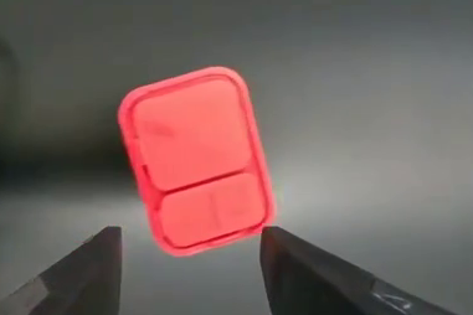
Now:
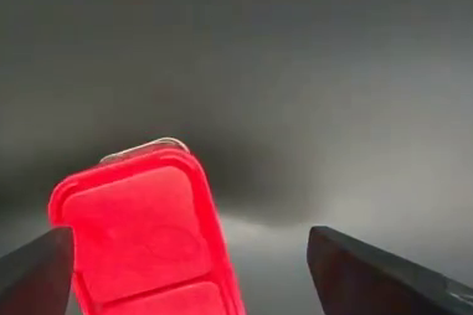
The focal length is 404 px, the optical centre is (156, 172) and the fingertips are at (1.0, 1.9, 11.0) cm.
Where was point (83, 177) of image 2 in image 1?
[151, 88]
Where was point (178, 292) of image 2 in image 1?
[222, 182]
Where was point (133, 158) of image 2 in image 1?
[191, 73]
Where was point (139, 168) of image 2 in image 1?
[197, 81]
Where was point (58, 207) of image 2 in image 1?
[129, 112]
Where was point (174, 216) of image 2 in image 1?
[223, 119]
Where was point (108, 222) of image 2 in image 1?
[171, 122]
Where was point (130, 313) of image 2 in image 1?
[185, 200]
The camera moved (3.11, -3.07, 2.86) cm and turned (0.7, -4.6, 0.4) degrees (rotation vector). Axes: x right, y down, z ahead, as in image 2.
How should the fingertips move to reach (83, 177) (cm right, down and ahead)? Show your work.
Same point in image 1: (151, 88)
Lens distortion: small
Without the rotation = (151, 88) rotated by (-0.7, 4.6, -0.4) degrees = (183, 93)
Parallax in x = 183 - 83 = 100 px
Pixels from centre = 183 - 156 = 27 px
Depth = (focal length * move right - pixels from centre * move ahead) / parallax = (404 * 3.11 - 27 * 2.86) / 100 = (1256.44 - 77.22) / 100 = 1179.22 / 100 = 11.8 cm
Right of the camera = (x - centre x) * depth / focal length = (83 - 156) * 11.8 / 404 = -2.1 cm
Down from the camera = (y - centre y) * depth / focal length = (177 - 172) * 11.8 / 404 = 0.1 cm
Offset = (right, down, depth) - fingertips = (-2.1, 0.1, 11.8) - (1.0, 1.9, 11.0) = (-3.1, -1.8, 0.8) cm
Is that point where the fingertips would close? maybe
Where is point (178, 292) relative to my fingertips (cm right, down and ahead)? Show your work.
Same point in image 1: (222, 182)
Lens distortion: small
Without the rotation = (222, 182) rotated by (-0.7, 4.6, -0.4) degrees = (256, 187)
Parallax in y = 187 - 292 = -105 px
Pixels from centre = 187 - 172 = 15 px
Depth = (focal length * move down - pixels from centre * move ahead) / parallax = (404 * (-3.07) - 15 * 2.86) / (-105) = (-1240.28 - 42.9) / (-105) = -1283.18 / (-105) = 12.2 cm
Right of the camera = (x - centre x) * depth / focal length = (178 - 156) * 12.2 / 404 = 0.7 cm
Down from the camera = (y - centre y) * depth / focal length = (292 - 172) * 12.2 / 404 = 3.6 cm
Offset = (right, down, depth) - fingertips = (0.7, 3.6, 12.2) - (1.0, 1.9, 11.0) = (-0.3, 1.7, 1.2) cm
Is that point where the fingertips would close? no
